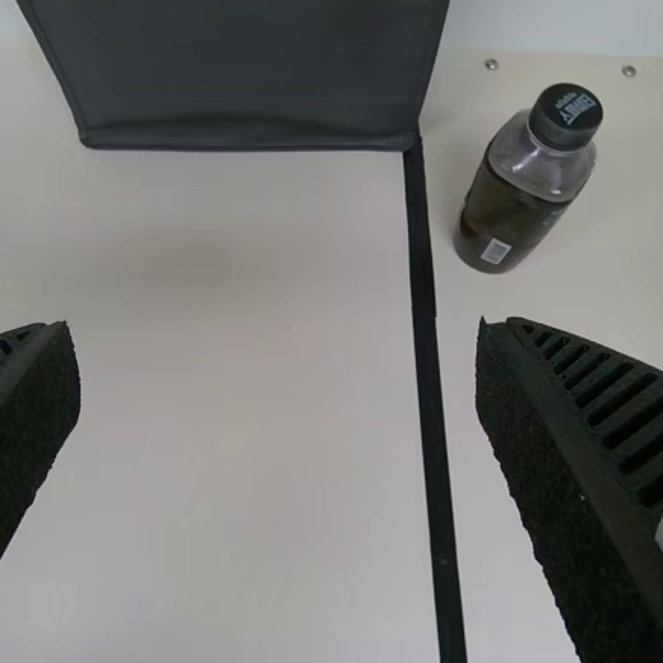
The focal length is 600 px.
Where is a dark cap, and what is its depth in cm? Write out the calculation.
Pixel: (566, 116)
Edges: (548, 146), (583, 88)
Size in pixels = sqrt((583 - 548)^2 + (146 - 88)^2) = 68 px
True size: about 4.2 cm
Distance from the camera = focal length * true size / size in pixels = 600 * 4.2 / 68 = 37.1 cm
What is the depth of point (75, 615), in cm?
37.4
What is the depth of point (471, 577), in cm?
39.5
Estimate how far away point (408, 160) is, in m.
0.536
